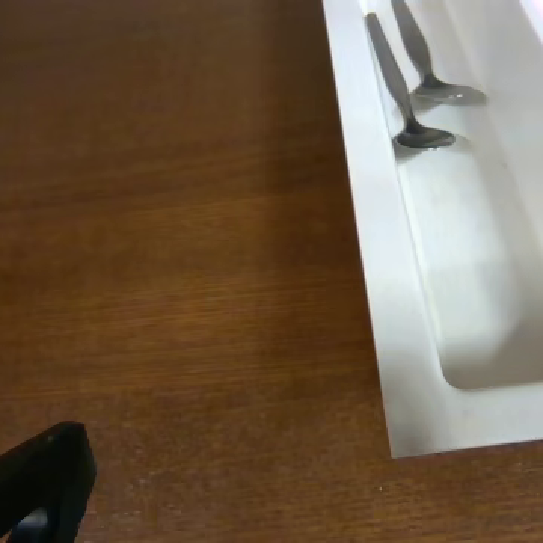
Image up/down needed from the gripper axis for the spoon at x=424, y=138 = Up
the spoon at x=424, y=138 sideways correction = Right: 4.9 cm
forward distance from fingertips along the approach axis to the spoon at x=424, y=138 = 18.3 cm
